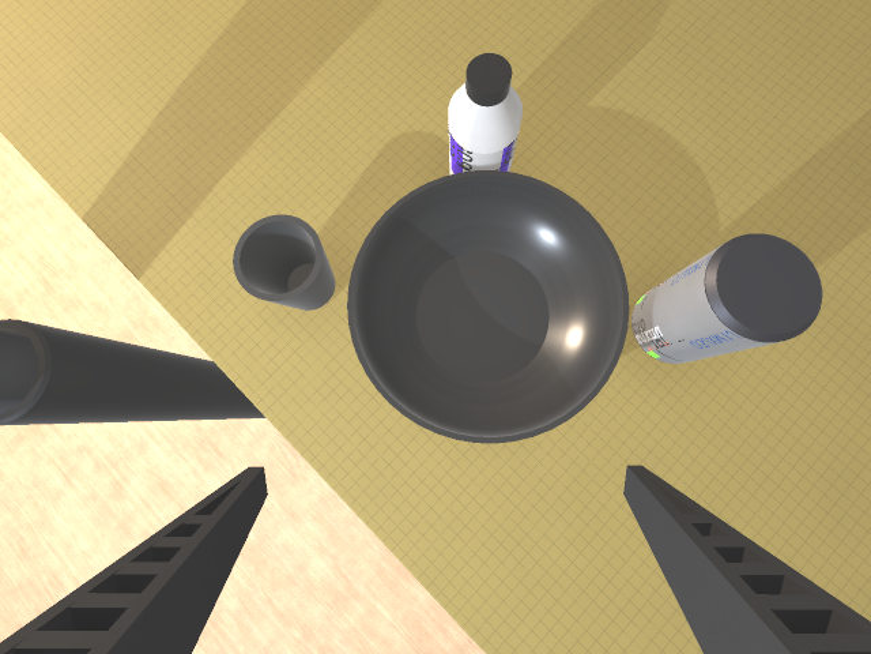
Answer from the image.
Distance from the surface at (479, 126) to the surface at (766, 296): 0.209 m
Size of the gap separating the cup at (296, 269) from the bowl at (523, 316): 0.021 m
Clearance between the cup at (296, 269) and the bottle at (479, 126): 0.125 m
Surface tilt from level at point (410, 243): 45°
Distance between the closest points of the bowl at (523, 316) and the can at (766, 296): 0.023 m
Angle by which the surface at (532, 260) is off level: 31°
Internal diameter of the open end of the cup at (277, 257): 0.056 m
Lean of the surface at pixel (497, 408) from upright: 50°
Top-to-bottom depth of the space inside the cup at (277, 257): 0.070 m
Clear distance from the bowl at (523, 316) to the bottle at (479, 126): 0.007 m
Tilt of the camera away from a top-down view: 11°
